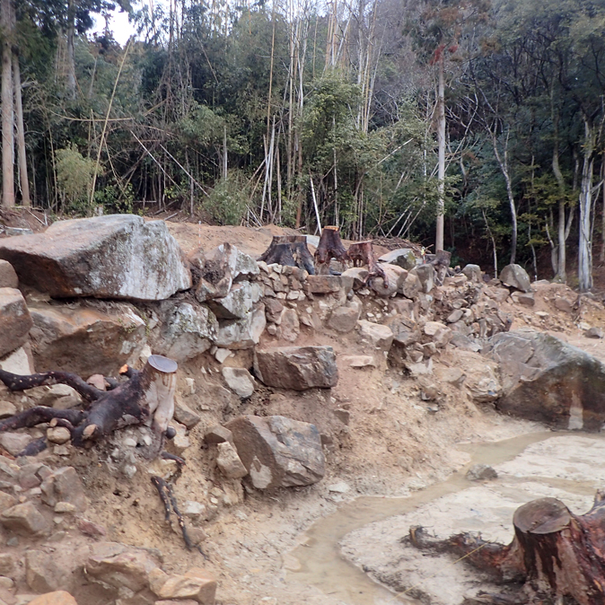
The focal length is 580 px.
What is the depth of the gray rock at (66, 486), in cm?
287.5
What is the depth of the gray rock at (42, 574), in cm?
246.5
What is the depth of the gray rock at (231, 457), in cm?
389.8
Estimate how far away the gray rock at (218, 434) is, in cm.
403.5
